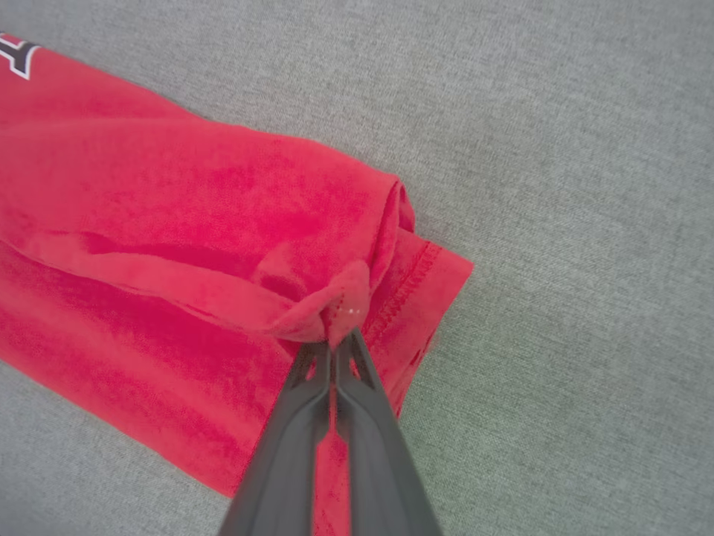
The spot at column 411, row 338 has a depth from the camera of 12.9 centimetres.
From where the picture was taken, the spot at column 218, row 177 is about 14.0 centimetres away.
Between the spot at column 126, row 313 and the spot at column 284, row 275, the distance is 7.4 centimetres.
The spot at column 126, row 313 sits 14.7 centimetres from the camera.
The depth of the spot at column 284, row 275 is 13.1 centimetres.
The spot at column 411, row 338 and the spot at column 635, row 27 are 17.2 centimetres apart.
